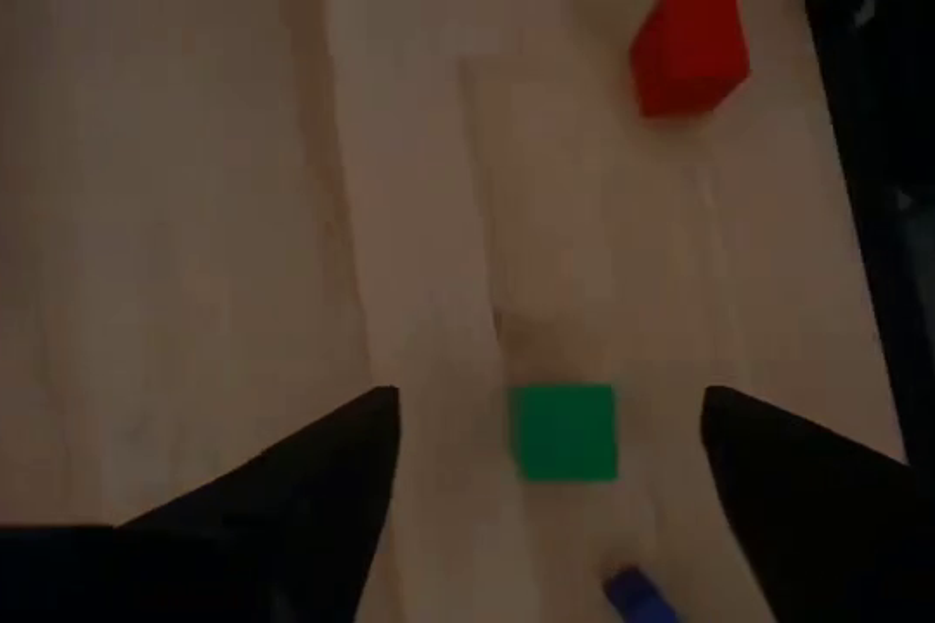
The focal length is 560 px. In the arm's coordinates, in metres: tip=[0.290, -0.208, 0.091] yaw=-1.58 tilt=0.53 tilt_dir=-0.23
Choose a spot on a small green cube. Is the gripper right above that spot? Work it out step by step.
Small green cube: at (565, 430)
Spot straight below the gripper: (508, 414)
Error right in the image ≈ 0.016 m
Error up in the image ≈ -0.005 m
Image right, in the arm's axes = (cos(yaw), sin(yaw)) = (cos(-1.58), sin(-1.58)) = (-0.009, -1.000)
Image up, in the arm's axes = (-sin(yaw), cos(yaw)) = (1.000, -0.009)
Move = error right × image right + error up × image up = 0.016 × (-0.009, -1.000) + (-0.005) × (1.000, -0.009) = (-0.005, -0.016) m
Target = tip + move = (0.290, -0.208) + (-0.005, -0.016) = (0.285, -0.224) m
Distance to move = √((-0.005)² + (-0.016)²) = 0.017 m
Lined up (within 0.02 m)? 0.017 < 0.02, so yes
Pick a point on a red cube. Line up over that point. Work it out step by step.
Red cube: at (688, 56)
Spot straight below the gripper: (508, 414)
Error right in the image ≈ 0.060 m
Error up in the image ≈ 0.121 m
Image right, in the arm's axes = (cos(yaw), sin(yaw)) = (cos(-1.58), sin(-1.58)) = (-0.009, -1.000)
Image up, in the arm's axes = (-sin(yaw), cos(yaw)) = (1.000, -0.009)
Move = error right × image right + error up × image up = 0.060 × (-0.009, -1.000) + 0.121 × (1.000, -0.009) = (0.120, -0.061) m
Target = tip + move = (0.290, -0.208) + (0.120, -0.061) = (0.410, -0.269) m
Distance to move = √(0.120² + (-0.061)²) = 0.135 m
Lined up before moving (within 0.02 m)? 0.135 ≥ 0.02, so no
